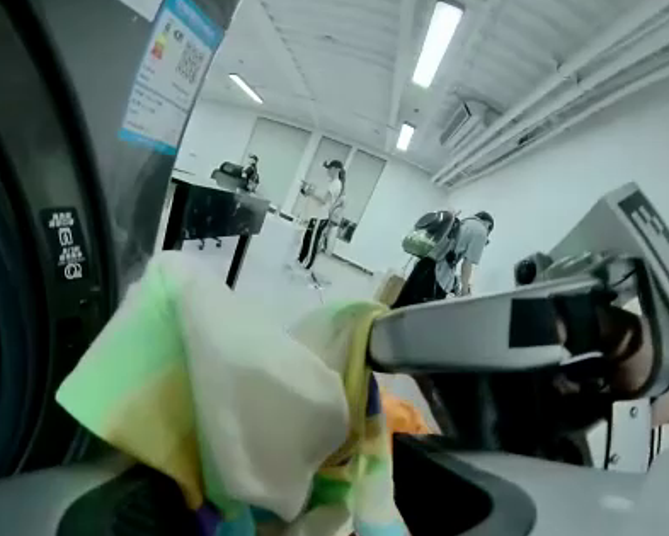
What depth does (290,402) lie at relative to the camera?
0.264ft

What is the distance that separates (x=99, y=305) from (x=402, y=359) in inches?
8.79

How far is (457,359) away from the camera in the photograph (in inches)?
2.67

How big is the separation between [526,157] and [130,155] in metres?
3.304

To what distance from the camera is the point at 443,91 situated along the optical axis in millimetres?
2610

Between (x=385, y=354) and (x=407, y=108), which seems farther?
(x=407, y=108)

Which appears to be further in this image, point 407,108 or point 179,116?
point 407,108

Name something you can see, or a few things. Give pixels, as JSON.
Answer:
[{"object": "garment", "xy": [240, 393]}]

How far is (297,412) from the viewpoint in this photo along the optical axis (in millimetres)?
80

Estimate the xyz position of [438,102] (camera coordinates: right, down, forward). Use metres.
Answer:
(1.273, -2.035, 2.881)

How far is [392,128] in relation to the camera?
4018mm

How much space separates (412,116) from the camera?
136.49 inches

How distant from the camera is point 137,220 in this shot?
0.168 metres

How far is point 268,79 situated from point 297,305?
3.718 metres

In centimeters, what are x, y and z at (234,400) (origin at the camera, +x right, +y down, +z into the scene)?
(-3.3, 4.4, 7.4)

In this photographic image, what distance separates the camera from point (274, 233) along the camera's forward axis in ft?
9.963

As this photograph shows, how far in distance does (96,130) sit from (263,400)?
170 millimetres

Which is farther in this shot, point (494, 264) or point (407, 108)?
point (407, 108)
